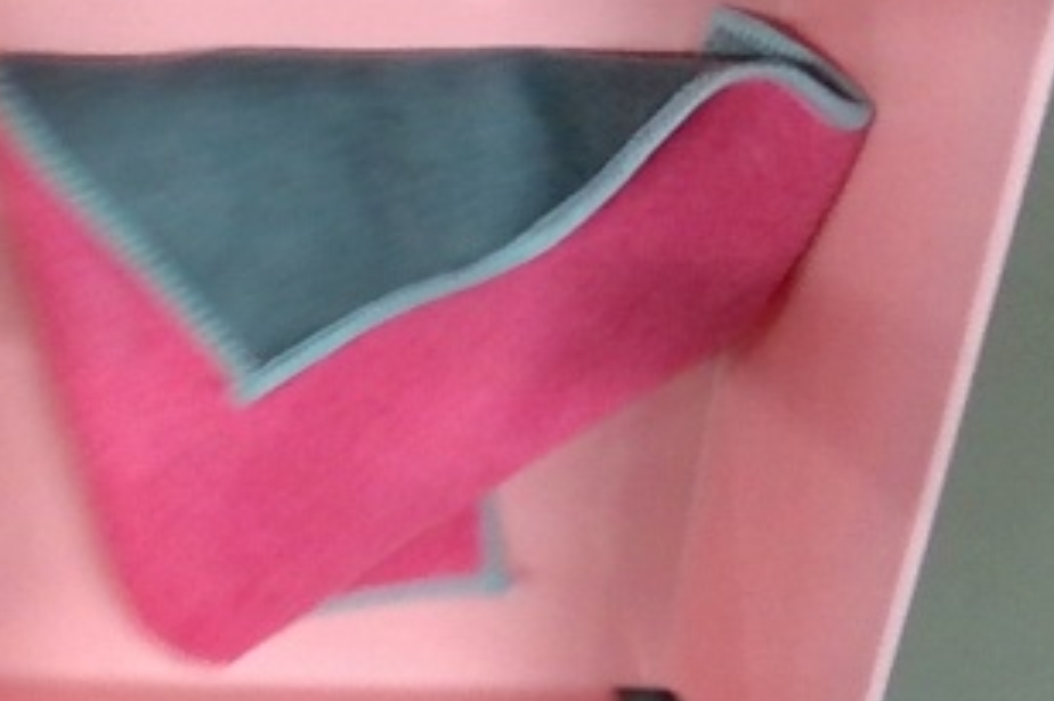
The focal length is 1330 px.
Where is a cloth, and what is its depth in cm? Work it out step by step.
Location: (398, 343)
Edges: (45, 362), (759, 322)
Span in the image = sqrt((759 - 45)**2 + (362 - 322)**2) = 715 px
Real span ~ 18.0 cm
Depth = focal length * real span / span in the image = 1330 * 18.0 / 715 = 33.5 cm
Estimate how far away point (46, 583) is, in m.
0.39
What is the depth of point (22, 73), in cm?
30.9
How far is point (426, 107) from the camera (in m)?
0.31
